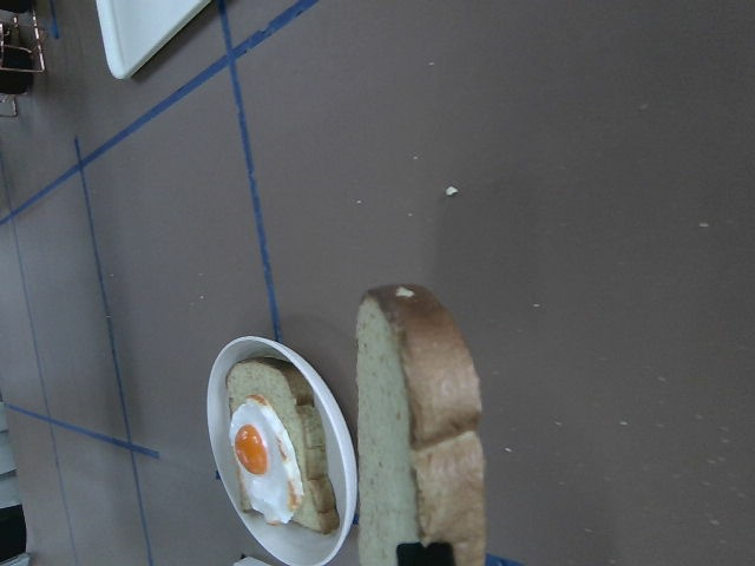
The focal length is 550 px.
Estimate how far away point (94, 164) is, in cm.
71.8
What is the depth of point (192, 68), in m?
0.519
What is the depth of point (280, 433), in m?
0.437
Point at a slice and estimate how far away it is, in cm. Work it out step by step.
Pixel: (420, 451)
Edge pixels: (419, 286), (421, 541)
Size in pixels = √((421 - 419)² + (541 - 286)²) = 255 px
True size ≈ 5.9 cm
Distance from the camera = focal length × true size / size in pixels = 550 × 5.9 / 255 = 12.7 cm
